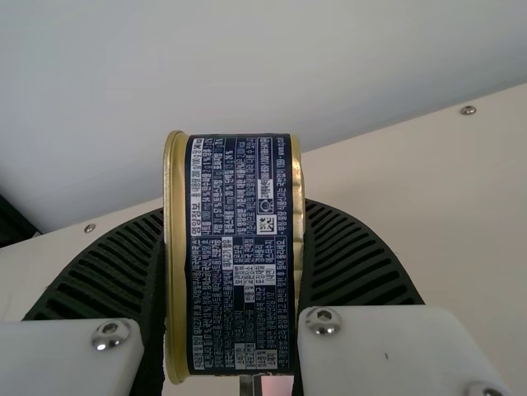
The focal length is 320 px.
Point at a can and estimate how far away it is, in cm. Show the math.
Position in the image: (235, 226)
Edge pixels: (234, 134), (234, 374)
Apparent size = 374 - 134 = 240 px
Actual size ~ 7.7 cm
Depth = focal length * actual size / apparent size = 320 * 7.7 / 240 = 10.3 cm
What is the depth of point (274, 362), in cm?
10.1
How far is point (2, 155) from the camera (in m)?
0.395
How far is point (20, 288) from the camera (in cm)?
31.1
